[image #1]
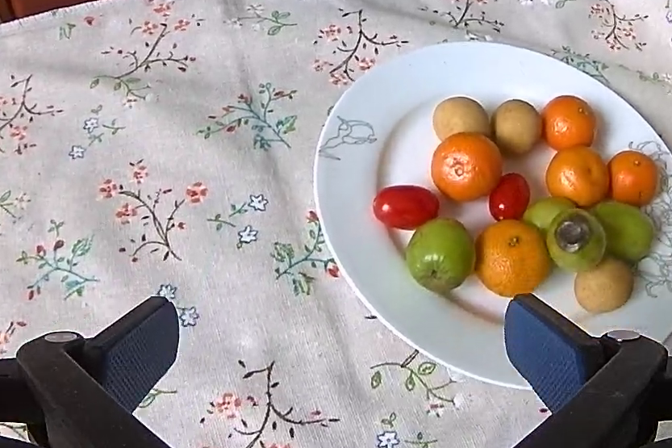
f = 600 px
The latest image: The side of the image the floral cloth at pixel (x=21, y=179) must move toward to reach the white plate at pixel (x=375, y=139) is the right.
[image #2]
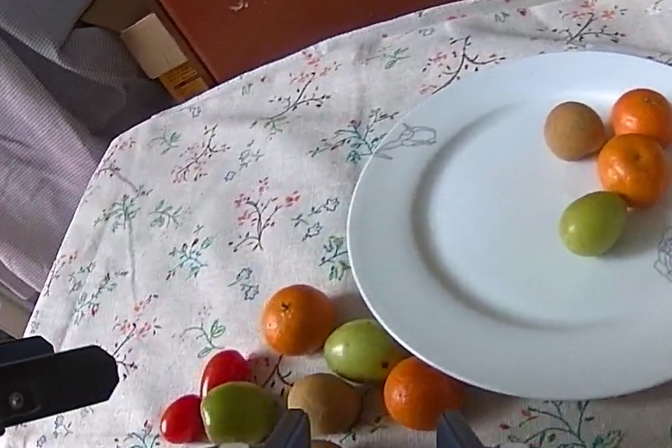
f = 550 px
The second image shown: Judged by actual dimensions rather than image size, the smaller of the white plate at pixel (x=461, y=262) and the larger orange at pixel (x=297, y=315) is the larger orange.
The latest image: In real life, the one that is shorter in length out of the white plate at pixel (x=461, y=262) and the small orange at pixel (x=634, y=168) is the small orange.
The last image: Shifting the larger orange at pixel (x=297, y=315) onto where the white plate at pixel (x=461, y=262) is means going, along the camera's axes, 7 centimetres to the right, 2 centimetres up and 0 centimetres back.
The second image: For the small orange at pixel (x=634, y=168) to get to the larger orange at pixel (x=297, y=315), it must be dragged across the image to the left.
